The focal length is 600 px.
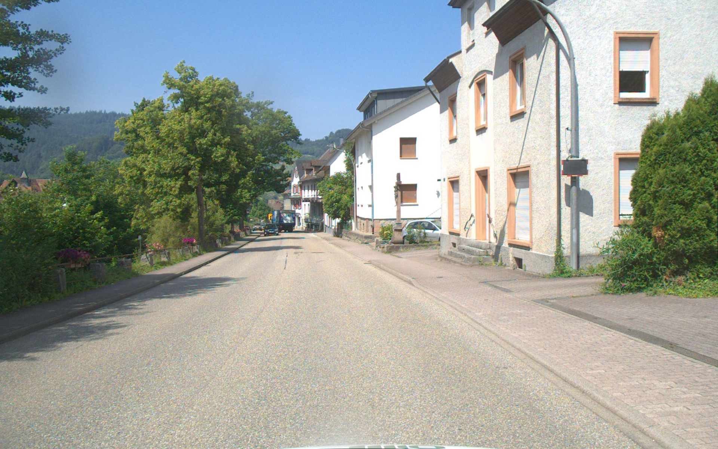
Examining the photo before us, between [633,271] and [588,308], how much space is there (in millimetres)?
2239

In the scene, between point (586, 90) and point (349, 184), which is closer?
point (586, 90)

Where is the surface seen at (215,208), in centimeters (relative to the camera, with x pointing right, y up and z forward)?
(-1122, 87, 4543)

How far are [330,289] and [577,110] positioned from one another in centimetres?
774

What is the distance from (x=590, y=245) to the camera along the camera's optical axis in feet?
51.6

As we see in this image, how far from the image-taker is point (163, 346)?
7974 mm

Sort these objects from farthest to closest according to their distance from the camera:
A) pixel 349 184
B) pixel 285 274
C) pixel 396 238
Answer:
pixel 349 184, pixel 396 238, pixel 285 274

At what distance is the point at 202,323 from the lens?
9685 mm

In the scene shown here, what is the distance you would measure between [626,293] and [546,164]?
550 cm

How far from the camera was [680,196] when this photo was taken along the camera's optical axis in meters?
10.8

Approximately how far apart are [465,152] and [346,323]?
14.9 meters

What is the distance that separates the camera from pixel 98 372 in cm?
655

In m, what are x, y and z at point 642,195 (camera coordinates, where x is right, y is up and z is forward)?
(5.35, 0.46, 11.65)

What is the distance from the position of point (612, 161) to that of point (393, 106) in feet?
84.7

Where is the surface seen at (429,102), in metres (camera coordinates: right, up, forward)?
(4.30, 7.57, 40.52)

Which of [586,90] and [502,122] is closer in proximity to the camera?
[586,90]

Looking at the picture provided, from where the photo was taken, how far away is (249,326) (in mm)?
9161

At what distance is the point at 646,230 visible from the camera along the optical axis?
11.8 metres

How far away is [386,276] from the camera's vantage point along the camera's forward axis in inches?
720

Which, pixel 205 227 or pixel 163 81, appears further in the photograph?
pixel 205 227

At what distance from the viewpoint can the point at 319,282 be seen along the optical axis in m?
16.2

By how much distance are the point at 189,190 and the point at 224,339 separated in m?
30.3

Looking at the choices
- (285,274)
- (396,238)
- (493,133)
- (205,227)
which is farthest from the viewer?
(205,227)
